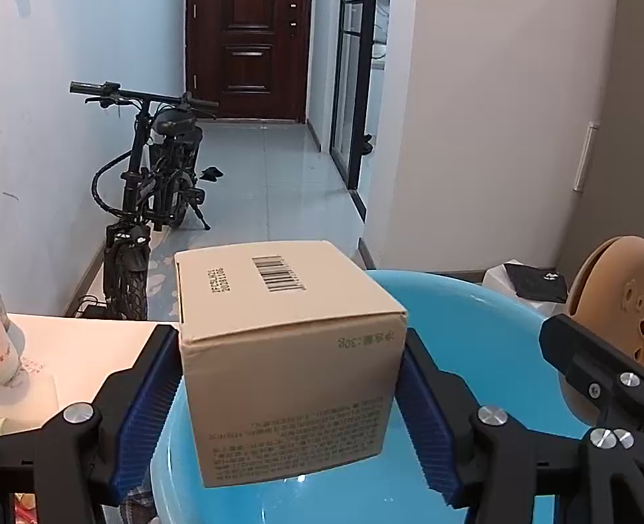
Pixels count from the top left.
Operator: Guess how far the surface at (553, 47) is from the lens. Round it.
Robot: 126 cm
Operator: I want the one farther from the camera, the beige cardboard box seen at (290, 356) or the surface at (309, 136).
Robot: the surface at (309, 136)
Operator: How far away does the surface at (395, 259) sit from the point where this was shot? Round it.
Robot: 170 cm
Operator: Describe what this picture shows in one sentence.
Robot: A black gripper holds a cardboard box over a blue plastic basin, with a hallway, a parked black bike and a dark brown door in the background.
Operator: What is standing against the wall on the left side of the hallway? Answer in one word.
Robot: Bicycle
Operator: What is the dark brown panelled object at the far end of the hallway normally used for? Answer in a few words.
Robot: Closing off an entrance
